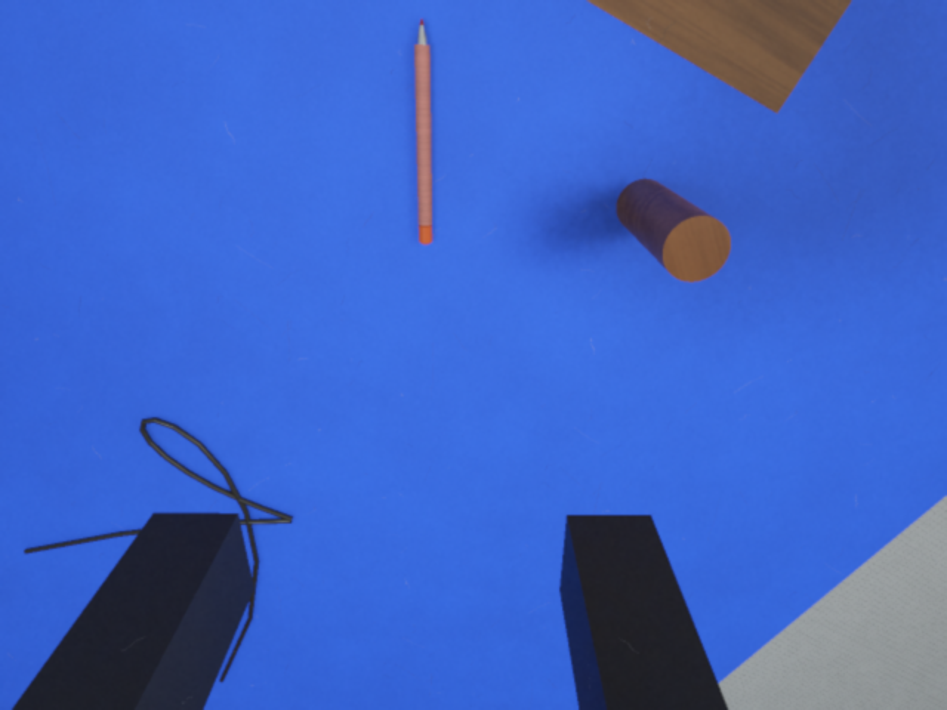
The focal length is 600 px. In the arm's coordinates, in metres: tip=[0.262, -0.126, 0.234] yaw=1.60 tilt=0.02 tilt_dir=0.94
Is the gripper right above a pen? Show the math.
Pen: at (423, 133)
Spot straight below the gripper: (444, 208)
Error right in the image ≈ -0.009 m
Error up in the image ≈ 0.035 m
Image right, in the arm's axes = (cos(yaw), sin(yaw)) = (cos(1.60), sin(1.60)) = (-0.029, 1.000)
Image up, in the arm's axes = (-sin(yaw), cos(yaw)) = (-1.000, -0.029)
Move = error right · image right + error up · image up = -0.009 · (-0.029, 1.000) + 0.035 · (-1.000, -0.029) = (-0.035, -0.010) m
Goal = tip + move = (0.262, -0.126) + (-0.035, -0.010) = (0.227, -0.136) m
Length of the move = √((-0.035)² + (-0.010)²) = 0.036 m
Lined up (within 0.02 m)? 0.036 ≥ 0.02, so no
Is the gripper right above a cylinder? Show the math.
Cylinder: at (673, 230)
Spot straight below the gripper: (444, 208)
Error right in the image ≈ 0.088 m
Error up in the image ≈ 0.008 m, ignoring height (the point only appears below the landing spot because of the viewpoint)
Image right, in the arm's axes = (cos(yaw), sin(yaw)) = (cos(1.60), sin(1.60)) = (-0.029, 1.000)
Image up, in the arm's axes = (-sin(yaw), cos(yaw)) = (-1.000, -0.029)
Move = error right · image right + error up · image up = 0.088 · (-0.029, 1.000) + 0.008 · (-1.000, -0.029) = (-0.011, 0.088) m
Goal = tip + move = (0.262, -0.126) + (-0.011, 0.088) = (0.251, -0.038) m
Length of the move = √((-0.011)² + 0.088²) = 0.089 m
Lined up (within 0.02 m)? 0.089 ≥ 0.02, so no
